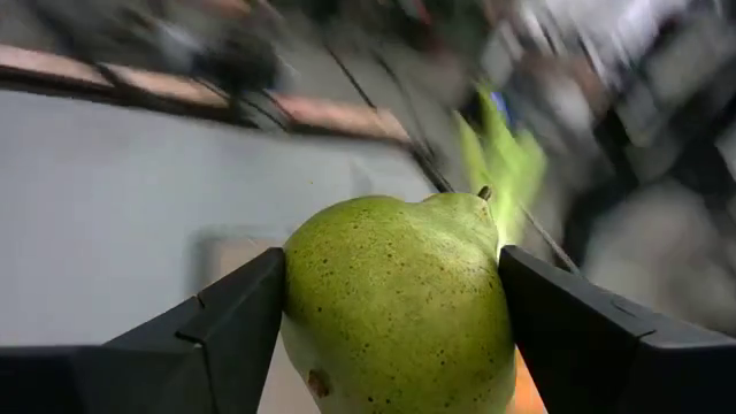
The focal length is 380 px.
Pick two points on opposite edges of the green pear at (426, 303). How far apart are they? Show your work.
True size ≈ 5.6 cm
Endpoints: (286, 303), (506, 303)
Size in pixels = 506 - 286 = 220 px
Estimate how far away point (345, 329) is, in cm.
8.6
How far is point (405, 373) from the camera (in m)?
0.082
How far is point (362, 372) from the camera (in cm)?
8.4
